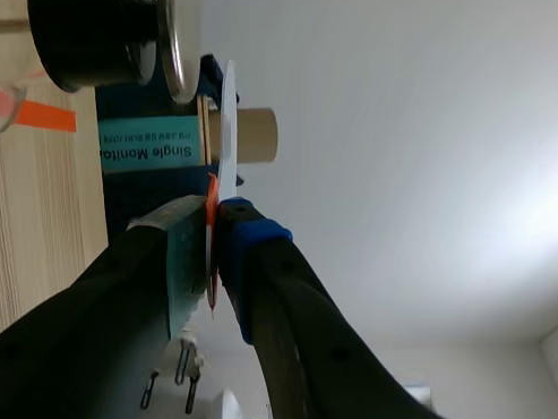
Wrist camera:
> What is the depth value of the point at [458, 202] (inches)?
56.1
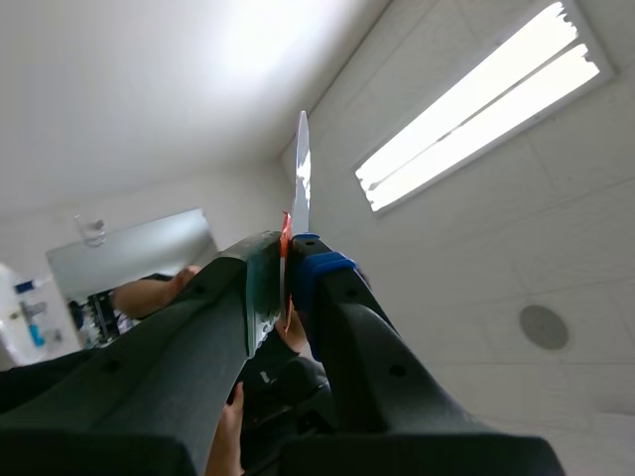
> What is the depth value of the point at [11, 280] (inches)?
75.1
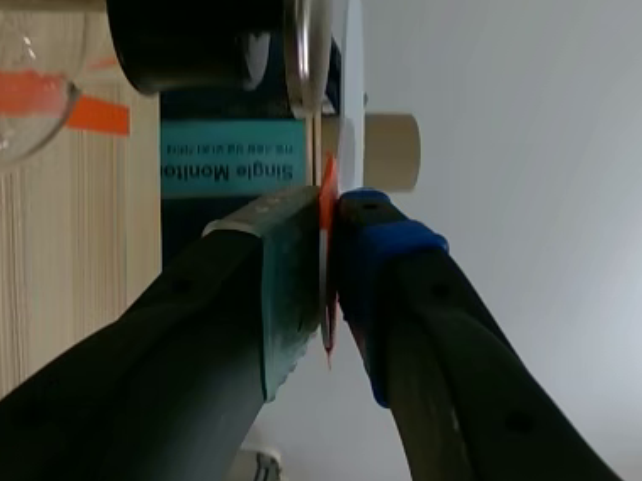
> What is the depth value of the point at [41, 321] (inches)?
13.6
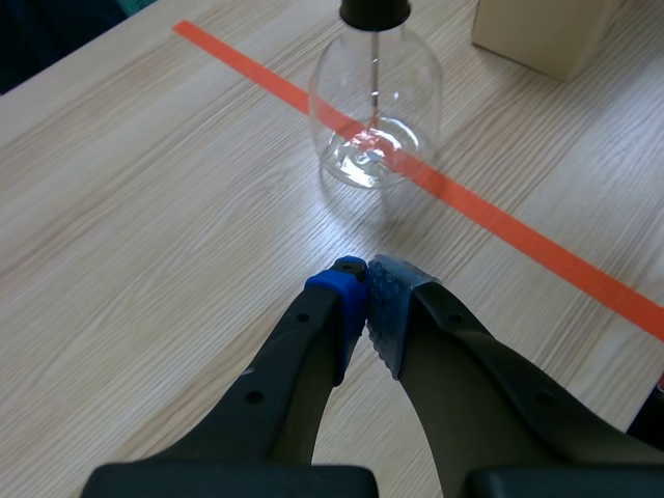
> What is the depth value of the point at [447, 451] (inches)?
3.4
